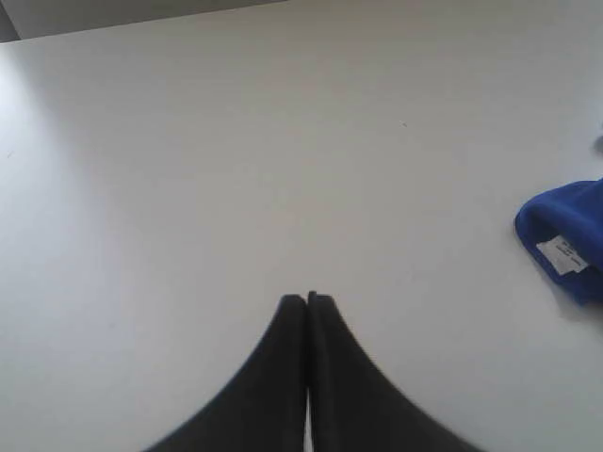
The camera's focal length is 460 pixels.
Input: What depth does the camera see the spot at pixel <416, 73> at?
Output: About 46.3 cm
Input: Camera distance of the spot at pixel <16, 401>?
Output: About 22.3 cm
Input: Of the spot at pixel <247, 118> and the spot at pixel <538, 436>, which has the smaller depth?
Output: The spot at pixel <538, 436>
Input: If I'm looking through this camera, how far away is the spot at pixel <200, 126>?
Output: About 41.6 cm
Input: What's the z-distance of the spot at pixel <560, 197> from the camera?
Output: About 27.3 cm
